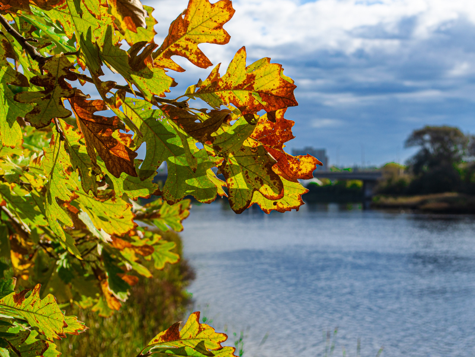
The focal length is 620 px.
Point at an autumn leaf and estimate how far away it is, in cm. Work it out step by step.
Position in the image: (247, 86)
Edges: (190, 87), (294, 87)
Size in the image = 294 − 190 = 104 px
Physical size ≈ 12.1 cm
Distance = focal length × physical size / size in the image = 620 × 12.1 / 104 = 72.1 cm
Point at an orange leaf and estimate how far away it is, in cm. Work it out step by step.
Position in the image: (104, 135)
Edges: (76, 90), (135, 177)
Size in the image = √((135 − 76)² + (177 − 90)²) = 105 px
Physical size ≈ 11.9 cm
Distance = focal length × physical size / size in the image = 620 × 11.9 / 105 = 70.3 cm
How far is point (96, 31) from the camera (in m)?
0.70
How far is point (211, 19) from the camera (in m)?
0.73
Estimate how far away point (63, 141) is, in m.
0.76
